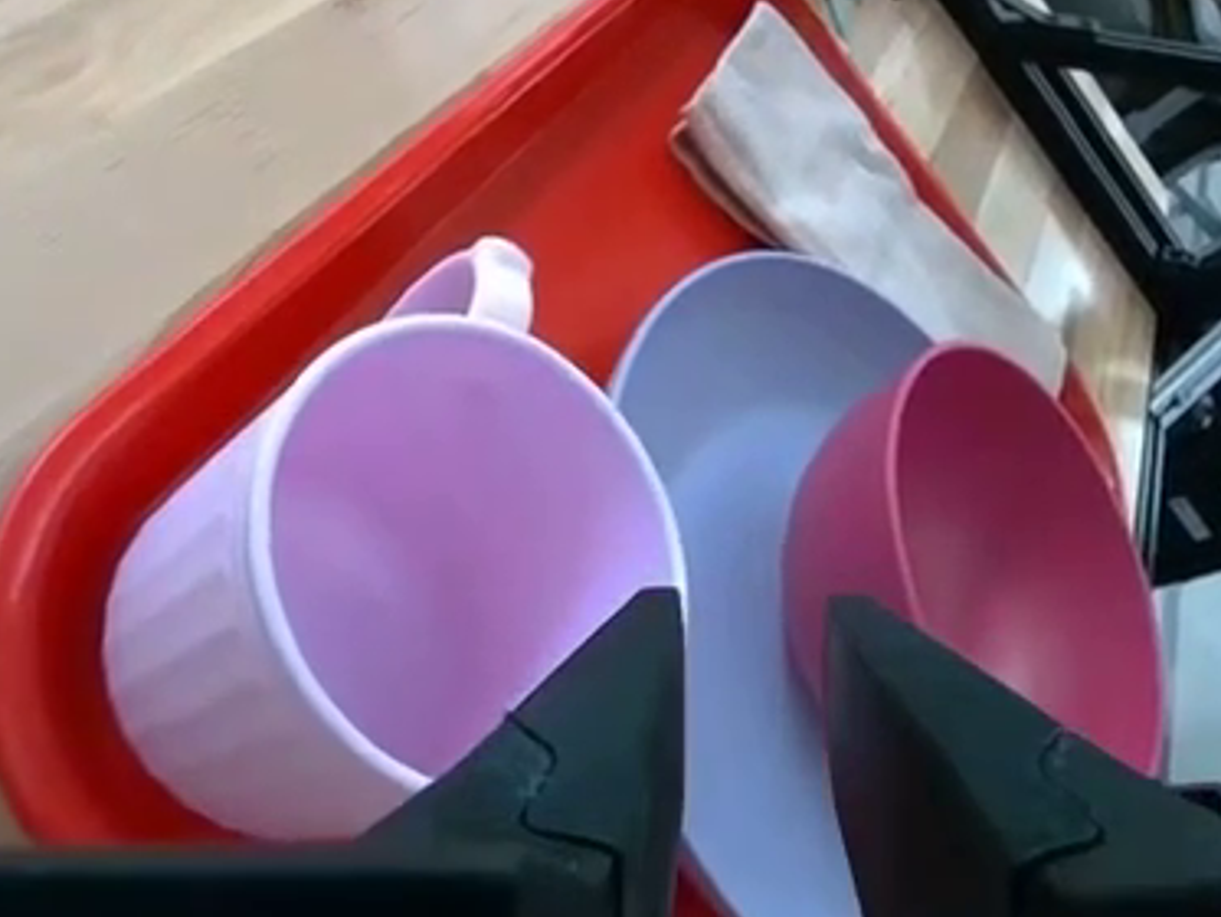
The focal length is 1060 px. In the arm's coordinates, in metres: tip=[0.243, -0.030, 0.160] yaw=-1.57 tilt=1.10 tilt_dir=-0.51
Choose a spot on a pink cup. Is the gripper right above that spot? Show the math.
Pink cup: at (397, 548)
Where the gripper would land: (286, 821)
Offset right in the image ≈ 0.028 m
Offset up in the image ≈ 0.072 m
Image right, in the arm's axes = (cos(yaw), sin(yaw)) = (cos(-1.57), sin(-1.57)) = (0.001, -1.000)
Image up, in the arm's axes = (-sin(yaw), cos(yaw)) = (1.000, 0.001)
Move = offset right * image right + offset up * image up = 0.028 * (0.001, -1.000) + 0.072 * (1.000, 0.001) = (0.072, -0.028) m
Goal = tip + move = (0.243, -0.030) + (0.072, -0.028) = (0.315, -0.058) m
Distance to move = sqrt(0.072^2 + (-0.028)^2) = 0.077 m
Lined up (within 0.02 m)? 0.077 >= 0.02, so no
